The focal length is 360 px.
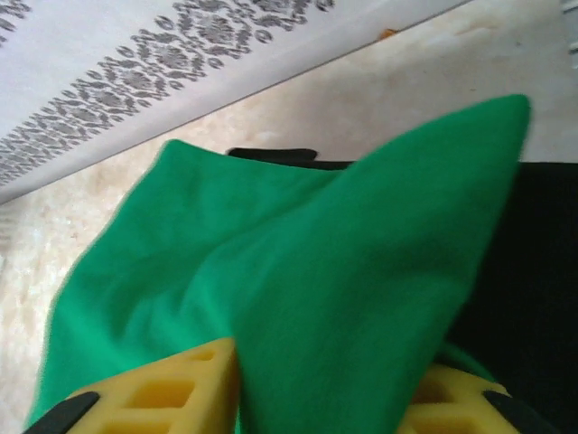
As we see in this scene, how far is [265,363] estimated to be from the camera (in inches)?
2.99

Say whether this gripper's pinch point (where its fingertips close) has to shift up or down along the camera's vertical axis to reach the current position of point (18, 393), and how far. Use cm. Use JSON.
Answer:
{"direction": "down", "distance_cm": 22.2}

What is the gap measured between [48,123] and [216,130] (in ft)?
0.82

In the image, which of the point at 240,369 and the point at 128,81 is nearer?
the point at 240,369

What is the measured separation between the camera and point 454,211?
9.3 cm

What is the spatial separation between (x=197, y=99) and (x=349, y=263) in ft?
1.16

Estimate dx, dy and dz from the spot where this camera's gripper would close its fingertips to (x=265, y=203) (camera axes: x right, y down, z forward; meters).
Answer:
(-0.013, -0.044, 0.083)

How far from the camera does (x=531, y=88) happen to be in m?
0.20

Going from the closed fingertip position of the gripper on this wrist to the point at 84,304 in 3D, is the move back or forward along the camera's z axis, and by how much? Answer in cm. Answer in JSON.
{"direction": "forward", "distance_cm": 10.0}

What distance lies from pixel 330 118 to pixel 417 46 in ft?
0.27

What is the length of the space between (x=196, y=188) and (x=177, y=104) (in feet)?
0.77

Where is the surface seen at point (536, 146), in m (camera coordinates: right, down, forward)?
(0.138, -0.042, 0.196)

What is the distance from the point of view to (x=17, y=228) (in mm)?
701

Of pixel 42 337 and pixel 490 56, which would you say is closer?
pixel 490 56

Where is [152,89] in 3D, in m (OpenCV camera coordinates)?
(-0.145, -0.140, 0.374)

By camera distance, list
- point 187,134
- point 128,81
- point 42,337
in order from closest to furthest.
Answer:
point 128,81 → point 187,134 → point 42,337

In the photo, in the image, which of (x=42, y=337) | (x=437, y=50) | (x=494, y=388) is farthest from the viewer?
(x=42, y=337)

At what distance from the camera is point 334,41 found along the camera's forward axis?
0.30 metres

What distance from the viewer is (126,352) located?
0.17m

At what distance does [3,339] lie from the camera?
24.08 inches

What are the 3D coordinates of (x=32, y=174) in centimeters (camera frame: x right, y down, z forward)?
(-46.0, -8.2, 62.9)

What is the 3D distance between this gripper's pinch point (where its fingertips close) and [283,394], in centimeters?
2.4

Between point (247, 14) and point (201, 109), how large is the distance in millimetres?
143

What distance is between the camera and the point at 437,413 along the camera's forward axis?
2.29 inches

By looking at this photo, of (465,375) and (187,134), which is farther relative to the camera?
(187,134)

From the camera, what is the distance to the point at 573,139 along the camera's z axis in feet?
0.61

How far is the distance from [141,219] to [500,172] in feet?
0.61
